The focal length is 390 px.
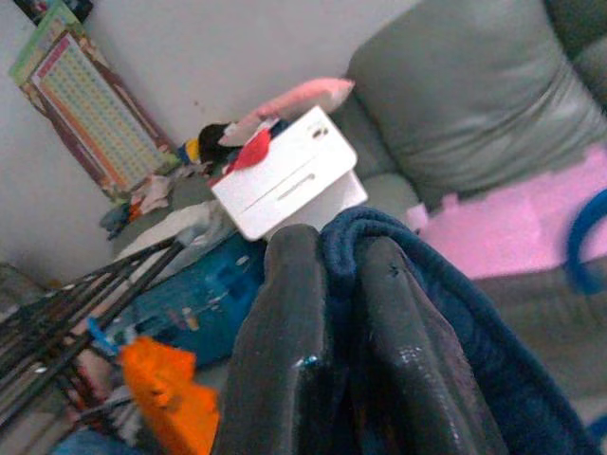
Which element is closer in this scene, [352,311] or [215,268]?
[352,311]

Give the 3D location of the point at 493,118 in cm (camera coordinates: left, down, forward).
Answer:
(-53.3, -31.0, 106.7)

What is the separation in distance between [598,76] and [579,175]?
301mm

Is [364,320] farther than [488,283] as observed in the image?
No

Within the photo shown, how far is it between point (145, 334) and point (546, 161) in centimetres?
120.9

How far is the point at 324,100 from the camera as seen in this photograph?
42.92 inches

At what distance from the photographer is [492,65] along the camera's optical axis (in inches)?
40.28

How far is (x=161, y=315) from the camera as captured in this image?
106.0cm

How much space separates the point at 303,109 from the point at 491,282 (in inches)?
27.91

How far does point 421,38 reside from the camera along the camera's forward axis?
1065mm

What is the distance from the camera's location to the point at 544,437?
0.371 feet

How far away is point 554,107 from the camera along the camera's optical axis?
1009mm

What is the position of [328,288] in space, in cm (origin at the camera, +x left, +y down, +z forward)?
(-0.4, 1.1, 7.1)

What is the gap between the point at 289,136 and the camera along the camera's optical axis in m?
1.02

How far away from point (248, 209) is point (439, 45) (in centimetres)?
69.7

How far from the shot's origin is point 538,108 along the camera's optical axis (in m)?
1.03

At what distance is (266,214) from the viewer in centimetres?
100.6

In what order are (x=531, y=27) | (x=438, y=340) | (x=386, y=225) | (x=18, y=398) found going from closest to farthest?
(x=438, y=340)
(x=386, y=225)
(x=18, y=398)
(x=531, y=27)

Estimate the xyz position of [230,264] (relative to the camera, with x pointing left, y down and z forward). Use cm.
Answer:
(20.2, 10.0, 104.0)

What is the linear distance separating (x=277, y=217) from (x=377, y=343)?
37.22 inches

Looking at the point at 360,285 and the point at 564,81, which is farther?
the point at 564,81

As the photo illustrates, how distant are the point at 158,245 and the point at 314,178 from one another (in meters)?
0.43

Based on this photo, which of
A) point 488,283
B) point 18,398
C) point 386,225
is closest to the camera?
point 386,225
